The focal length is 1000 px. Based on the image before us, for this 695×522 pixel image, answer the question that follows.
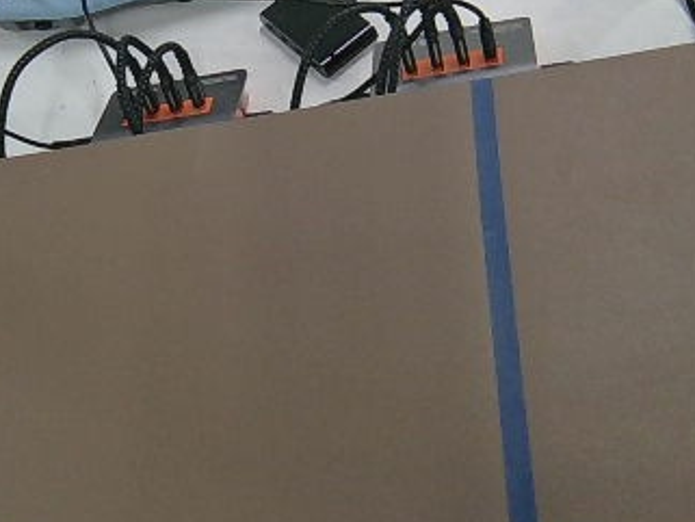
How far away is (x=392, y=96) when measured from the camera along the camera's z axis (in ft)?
1.559

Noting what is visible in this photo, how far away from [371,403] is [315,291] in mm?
58

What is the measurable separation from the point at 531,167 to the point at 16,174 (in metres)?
0.259

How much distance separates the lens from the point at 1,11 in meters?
0.685

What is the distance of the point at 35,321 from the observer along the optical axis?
0.459 meters

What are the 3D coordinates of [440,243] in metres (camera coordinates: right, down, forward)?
(0.039, -0.007, 0.432)

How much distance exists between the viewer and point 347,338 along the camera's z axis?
419 millimetres

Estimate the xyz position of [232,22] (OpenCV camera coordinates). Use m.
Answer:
(-0.077, -0.160, 0.665)

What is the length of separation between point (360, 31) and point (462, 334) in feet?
0.908

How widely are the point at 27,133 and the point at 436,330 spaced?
37.1 cm

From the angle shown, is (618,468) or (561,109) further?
(561,109)

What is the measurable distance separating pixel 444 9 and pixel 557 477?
0.905 ft

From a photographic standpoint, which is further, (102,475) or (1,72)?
(1,72)

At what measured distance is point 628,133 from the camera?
438 millimetres

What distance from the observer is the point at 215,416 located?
41.5 centimetres

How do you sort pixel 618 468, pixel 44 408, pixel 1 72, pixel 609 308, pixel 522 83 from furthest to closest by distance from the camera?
pixel 1 72
pixel 522 83
pixel 44 408
pixel 609 308
pixel 618 468

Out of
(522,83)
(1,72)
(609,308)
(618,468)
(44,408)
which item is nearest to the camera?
(618,468)

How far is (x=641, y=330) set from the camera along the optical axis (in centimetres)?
39.4

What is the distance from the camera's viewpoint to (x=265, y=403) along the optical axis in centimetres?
41.3

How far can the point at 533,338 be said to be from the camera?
1.320 feet

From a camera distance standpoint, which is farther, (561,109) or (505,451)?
(561,109)

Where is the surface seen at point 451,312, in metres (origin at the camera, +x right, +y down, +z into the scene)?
(0.042, 0.021, 0.415)

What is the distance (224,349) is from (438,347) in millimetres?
92
